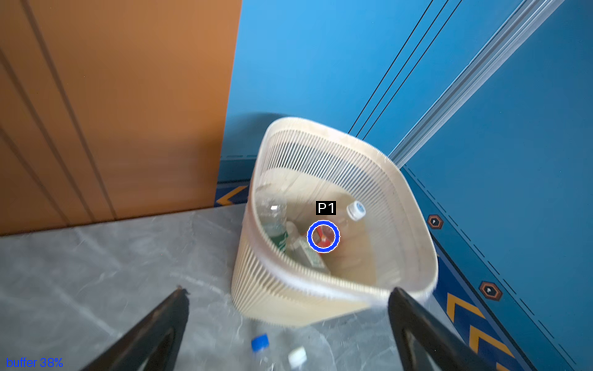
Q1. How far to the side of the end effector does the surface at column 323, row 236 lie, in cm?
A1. right by 7.2

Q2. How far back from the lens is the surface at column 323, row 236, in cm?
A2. 40.6

